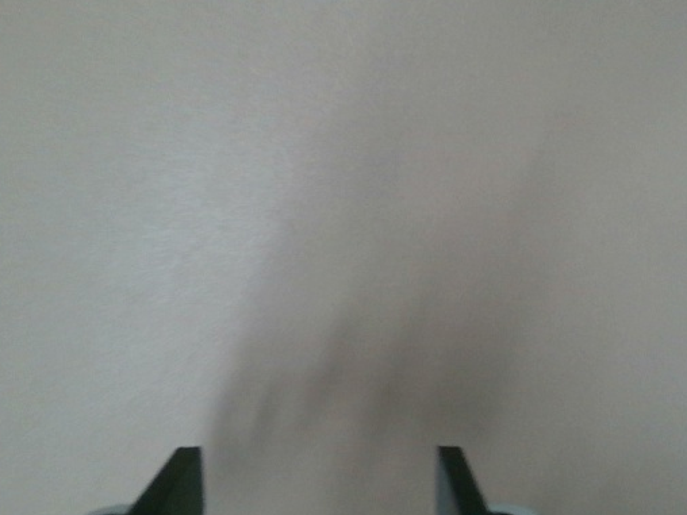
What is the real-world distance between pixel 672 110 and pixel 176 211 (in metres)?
0.243

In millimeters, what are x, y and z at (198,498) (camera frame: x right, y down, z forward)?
(-42, 70, 151)

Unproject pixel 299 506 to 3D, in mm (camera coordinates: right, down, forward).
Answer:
(-20, 112, 232)

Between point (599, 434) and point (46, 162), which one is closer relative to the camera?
point (46, 162)

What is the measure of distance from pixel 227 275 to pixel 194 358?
1.56 inches

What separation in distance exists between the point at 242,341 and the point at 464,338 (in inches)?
3.99

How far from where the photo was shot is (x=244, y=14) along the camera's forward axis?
0.237m

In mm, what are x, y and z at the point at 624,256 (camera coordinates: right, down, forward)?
(136, -1, 251)

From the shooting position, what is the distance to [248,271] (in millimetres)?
233

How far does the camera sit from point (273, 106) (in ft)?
0.777

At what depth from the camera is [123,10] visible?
231mm

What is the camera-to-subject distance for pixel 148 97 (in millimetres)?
231

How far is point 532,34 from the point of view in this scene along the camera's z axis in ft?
0.820

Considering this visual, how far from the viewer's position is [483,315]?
24.3 centimetres

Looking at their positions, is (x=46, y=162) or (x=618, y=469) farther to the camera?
(x=618, y=469)

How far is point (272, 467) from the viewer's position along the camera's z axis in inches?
9.13

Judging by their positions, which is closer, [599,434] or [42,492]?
[42,492]

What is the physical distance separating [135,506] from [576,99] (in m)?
0.247

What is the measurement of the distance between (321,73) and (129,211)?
4.13 inches

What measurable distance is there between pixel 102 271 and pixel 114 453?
79 mm

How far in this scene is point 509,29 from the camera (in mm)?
249
